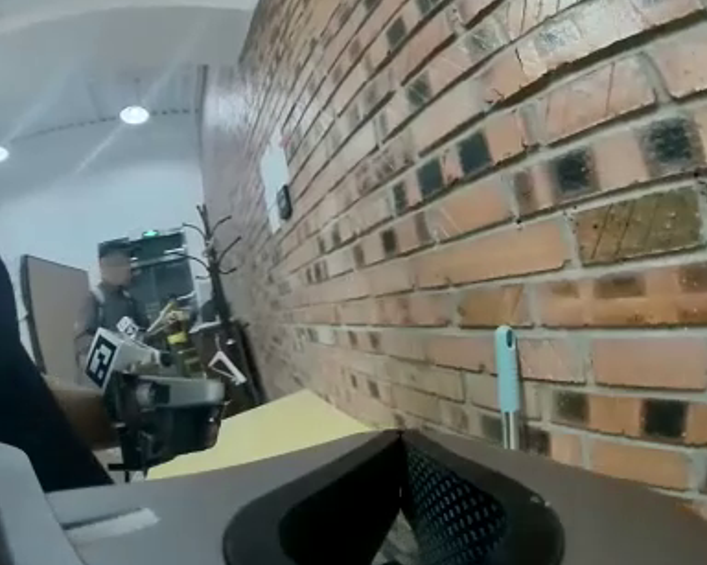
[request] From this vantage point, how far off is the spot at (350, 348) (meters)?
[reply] 0.674 meters
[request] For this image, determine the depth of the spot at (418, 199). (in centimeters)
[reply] 38.0 centimeters
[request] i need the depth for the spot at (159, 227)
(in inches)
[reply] 205.8 inches
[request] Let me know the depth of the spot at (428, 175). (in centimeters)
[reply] 35.7 centimeters
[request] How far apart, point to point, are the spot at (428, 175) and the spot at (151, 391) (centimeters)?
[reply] 41.9 centimeters
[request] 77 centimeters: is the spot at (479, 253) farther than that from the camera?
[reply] No
